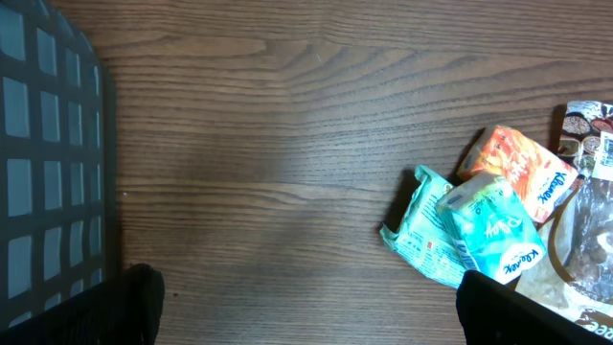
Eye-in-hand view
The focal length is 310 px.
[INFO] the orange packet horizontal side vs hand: Right.
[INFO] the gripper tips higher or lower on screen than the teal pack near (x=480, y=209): Lower.
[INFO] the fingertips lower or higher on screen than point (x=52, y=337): Higher.
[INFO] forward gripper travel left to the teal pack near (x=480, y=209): 11.5 cm.
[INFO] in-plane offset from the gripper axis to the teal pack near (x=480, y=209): Right: 12.3 cm, then down: 4.7 cm.
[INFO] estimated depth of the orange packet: 25.2 cm.
